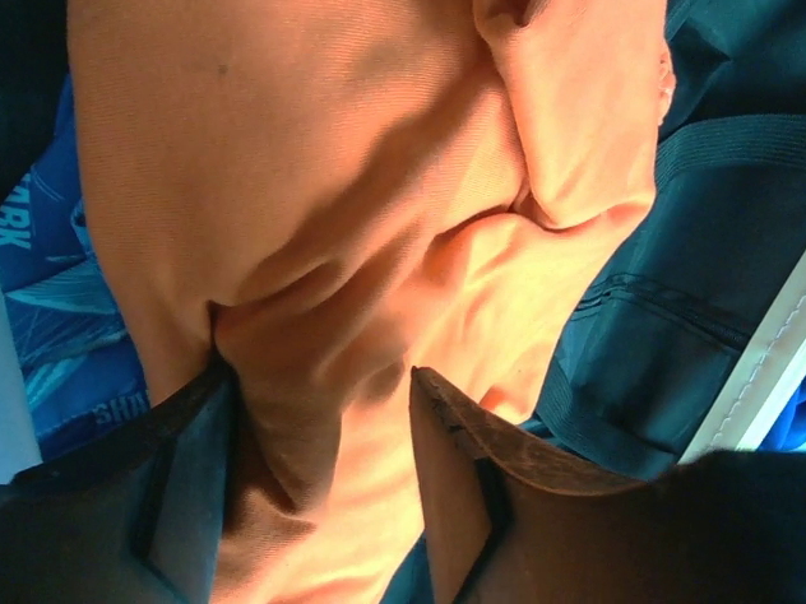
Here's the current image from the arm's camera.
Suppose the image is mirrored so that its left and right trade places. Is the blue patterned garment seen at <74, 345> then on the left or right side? Right
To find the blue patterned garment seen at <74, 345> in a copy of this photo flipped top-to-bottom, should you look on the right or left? Left
